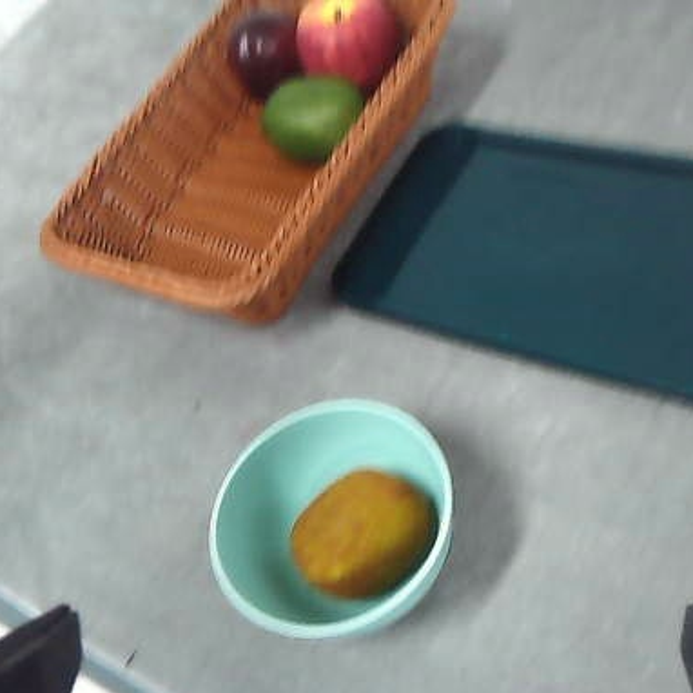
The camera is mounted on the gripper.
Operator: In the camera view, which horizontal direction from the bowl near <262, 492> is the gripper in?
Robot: Right.
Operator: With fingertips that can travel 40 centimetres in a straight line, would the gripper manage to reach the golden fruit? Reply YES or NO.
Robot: YES.
